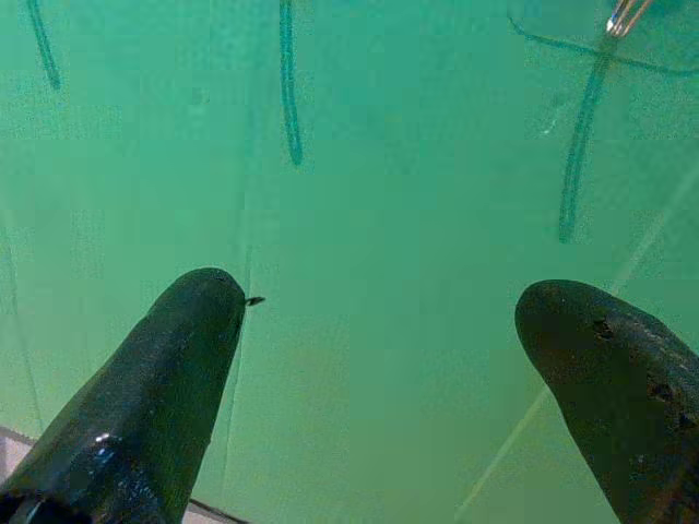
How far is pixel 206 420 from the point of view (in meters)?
0.077

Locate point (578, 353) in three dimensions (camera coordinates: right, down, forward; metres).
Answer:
(0.041, 0.017, 0.080)

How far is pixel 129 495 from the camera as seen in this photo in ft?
0.184

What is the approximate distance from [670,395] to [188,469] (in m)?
0.073

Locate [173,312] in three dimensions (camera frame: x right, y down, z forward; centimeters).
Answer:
(-3.0, 0.9, 7.4)

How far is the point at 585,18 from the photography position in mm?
129

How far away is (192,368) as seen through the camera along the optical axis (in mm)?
69

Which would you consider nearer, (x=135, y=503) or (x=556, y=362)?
(x=135, y=503)

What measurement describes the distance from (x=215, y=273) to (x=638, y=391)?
0.254 feet

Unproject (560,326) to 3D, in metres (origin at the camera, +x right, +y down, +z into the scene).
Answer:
(0.040, 0.013, 0.084)

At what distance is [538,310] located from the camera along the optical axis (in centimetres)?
9.2

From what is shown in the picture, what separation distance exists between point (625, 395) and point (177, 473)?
7.0 centimetres

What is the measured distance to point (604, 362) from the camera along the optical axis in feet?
0.240

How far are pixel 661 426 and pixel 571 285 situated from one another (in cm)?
3.2

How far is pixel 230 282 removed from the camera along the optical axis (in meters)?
0.094

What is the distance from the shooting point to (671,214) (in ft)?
0.479

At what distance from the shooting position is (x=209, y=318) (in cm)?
7.8
